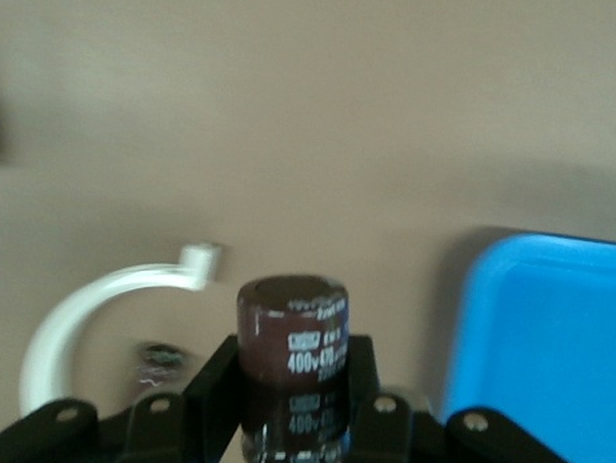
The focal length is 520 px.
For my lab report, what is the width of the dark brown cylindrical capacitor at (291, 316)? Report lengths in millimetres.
About 28 millimetres.

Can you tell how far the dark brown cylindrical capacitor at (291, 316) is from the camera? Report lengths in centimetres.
About 12.5 centimetres.

